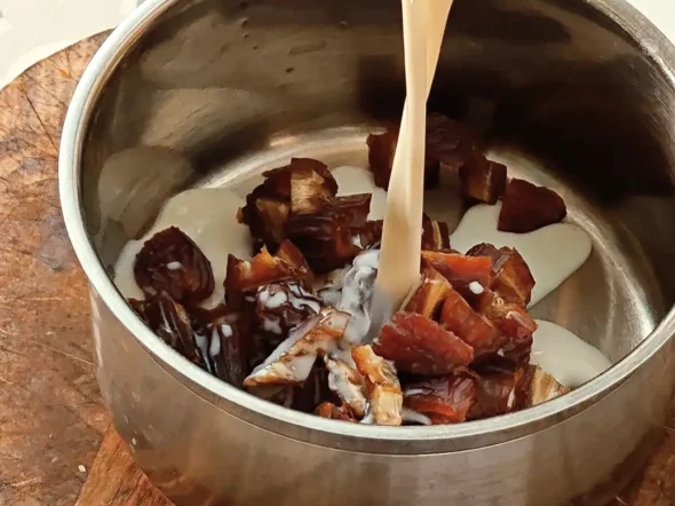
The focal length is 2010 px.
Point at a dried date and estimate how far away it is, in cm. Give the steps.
Pixel: (422, 346)
Edge pixels: (379, 335), (471, 360)
Apparent size = sqrt((471 - 379)^2 + (360 - 335)^2) = 95 px
Actual size ≈ 2.3 cm
Distance from the camera = focal length * actual size / apparent size = 2010 * 2.3 / 95 = 48.7 cm
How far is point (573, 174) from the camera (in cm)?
59.2
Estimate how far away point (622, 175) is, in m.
0.567
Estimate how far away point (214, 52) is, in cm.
55.7
